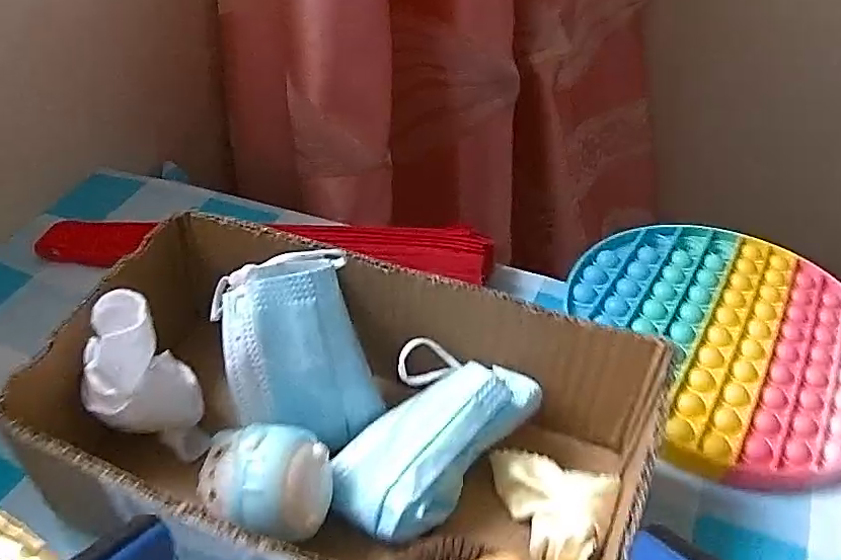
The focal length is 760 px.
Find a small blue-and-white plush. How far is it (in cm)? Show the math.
Location: (270, 481)
Edge pixels: (203, 466), (332, 493)
Size in pixels = sqrt((332 - 203)**2 + (493 - 466)**2) = 132 px
Real size ~ 4.8 cm
Depth = focal length * real size / size in pixels = 760 * 4.8 / 132 = 27.6 cm
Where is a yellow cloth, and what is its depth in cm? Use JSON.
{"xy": [563, 501], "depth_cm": 27.0}
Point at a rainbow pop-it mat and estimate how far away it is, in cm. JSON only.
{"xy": [746, 360], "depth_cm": 36.2}
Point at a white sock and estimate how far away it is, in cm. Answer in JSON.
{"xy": [138, 370], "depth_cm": 26.8}
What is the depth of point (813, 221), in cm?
97.2
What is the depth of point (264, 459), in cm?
26.3
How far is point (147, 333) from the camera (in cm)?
26.3
